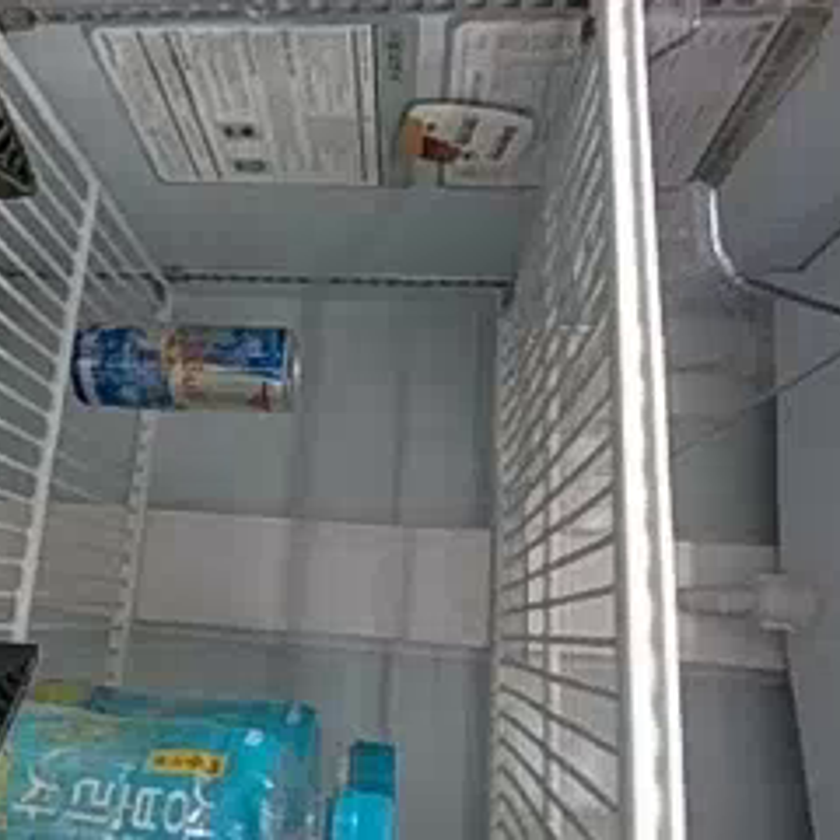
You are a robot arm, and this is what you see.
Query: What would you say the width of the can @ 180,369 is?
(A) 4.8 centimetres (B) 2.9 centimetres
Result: A
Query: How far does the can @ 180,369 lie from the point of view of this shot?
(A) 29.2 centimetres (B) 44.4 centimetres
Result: B
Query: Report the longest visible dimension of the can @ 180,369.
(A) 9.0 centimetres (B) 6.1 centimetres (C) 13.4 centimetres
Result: C
